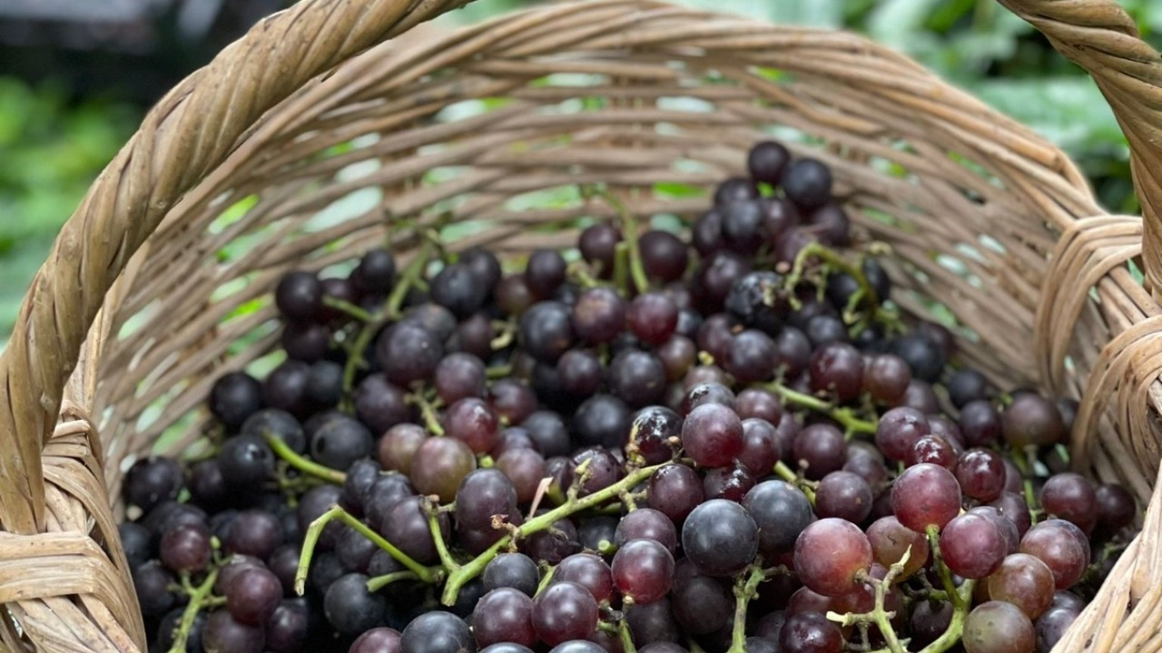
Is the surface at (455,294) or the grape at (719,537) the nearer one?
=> That's the grape at (719,537).
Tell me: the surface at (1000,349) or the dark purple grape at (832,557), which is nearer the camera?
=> The dark purple grape at (832,557) is nearer.
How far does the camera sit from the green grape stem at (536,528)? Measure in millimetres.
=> 401 mm from the camera.
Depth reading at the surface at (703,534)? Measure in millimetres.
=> 381 mm or so.
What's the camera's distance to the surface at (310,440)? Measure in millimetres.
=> Somewhere near 502 mm.
